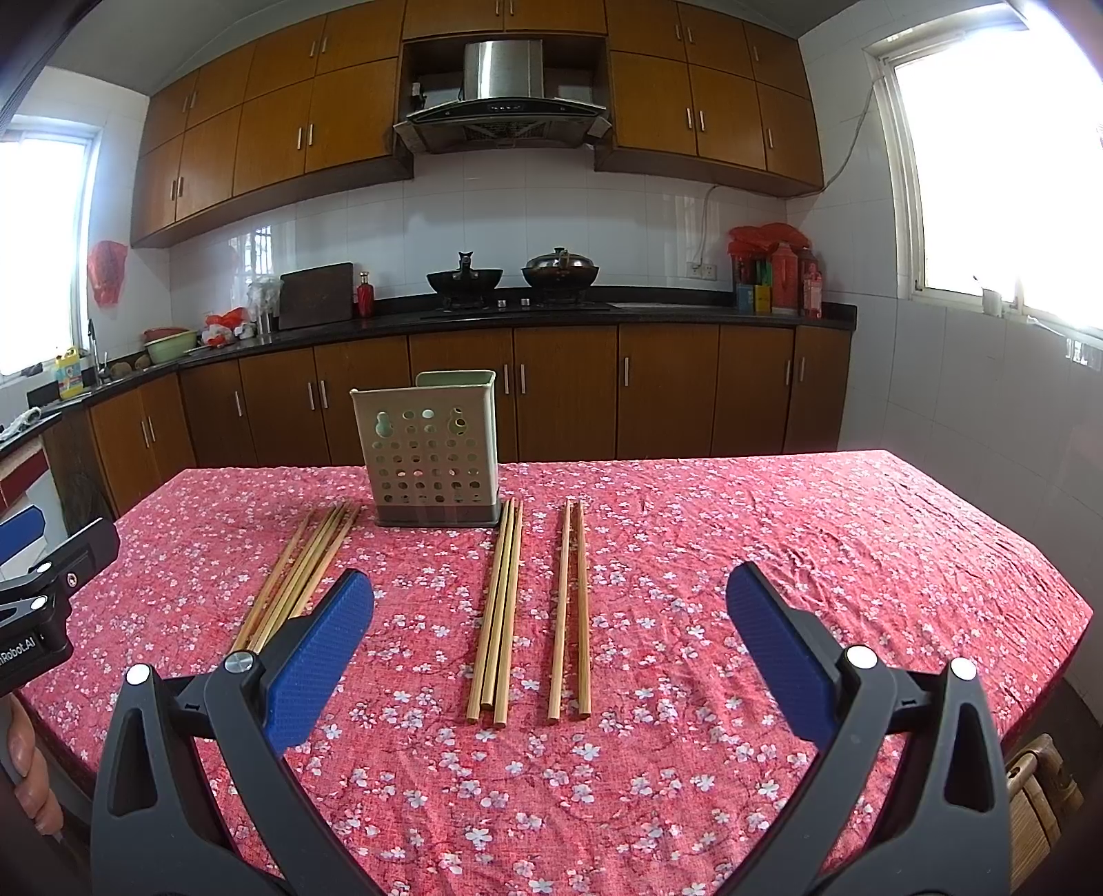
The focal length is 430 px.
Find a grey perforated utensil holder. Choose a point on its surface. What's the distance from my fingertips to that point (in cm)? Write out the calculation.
Where the fingertips would meet: pixel (554, 565), depth ≈ 12.9 cm
Grey perforated utensil holder: pixel (431, 437), depth ≈ 37.7 cm
Ahead = object depth − fingertip depth = 37.7 − 12.9 = 24.8 cm
Right of the fingertips ≈ -10.9 cm
Down from the fingertips ≈ -4.6 cm
Total distance = √(ahead² + right² + down²) = √(24.8² + (-10.9)² + (-4.6)²) = 27.5 cm
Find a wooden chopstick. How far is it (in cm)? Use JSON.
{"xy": [564, 546], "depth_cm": 37.1}
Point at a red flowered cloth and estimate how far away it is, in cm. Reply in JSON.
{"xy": [653, 795], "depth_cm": 15.7}
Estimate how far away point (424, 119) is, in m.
1.25
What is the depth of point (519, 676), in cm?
24.0
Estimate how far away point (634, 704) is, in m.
0.22
